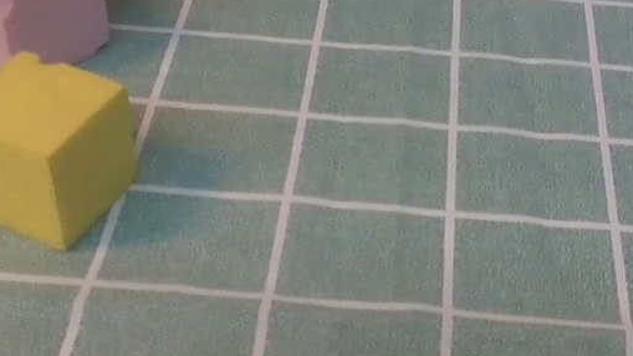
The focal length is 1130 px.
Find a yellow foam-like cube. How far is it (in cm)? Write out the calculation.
Pixel: (40, 147)
Edges: (7, 228), (71, 65)
Size in the image = √((71 − 7)² + (228 − 65)²) = 175 px
True size ≈ 4.8 cm
Distance from the camera = focal length × true size / size in the image = 1130 × 4.8 / 175 = 31.0 cm
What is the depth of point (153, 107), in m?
0.36
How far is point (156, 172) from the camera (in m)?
0.34
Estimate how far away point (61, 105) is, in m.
0.30
